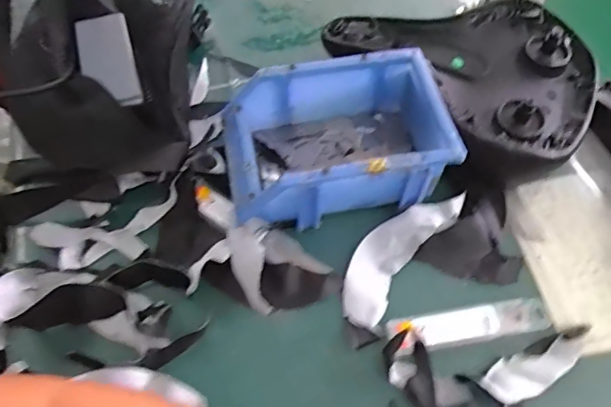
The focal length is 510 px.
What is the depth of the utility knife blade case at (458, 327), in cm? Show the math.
Opposite edges: (388, 338), (546, 311)
Physical size ~ 12.0 cm
Size in pixels = sqrt((546 - 388)**2 + (338 - 311)**2) = 160 px
Depth = focal length * physical size / size in pixels = 510 * 12.0 / 160 = 38.2 cm
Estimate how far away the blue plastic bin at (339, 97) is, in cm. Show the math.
Opposite edges: (227, 168), (452, 118)
Physical size ~ 19.3 cm
Size in pixels = sqrt((452 - 227)**2 + (168 - 118)**2) = 230 px
Depth = focal length * physical size / size in pixels = 510 * 19.3 / 230 = 42.8 cm
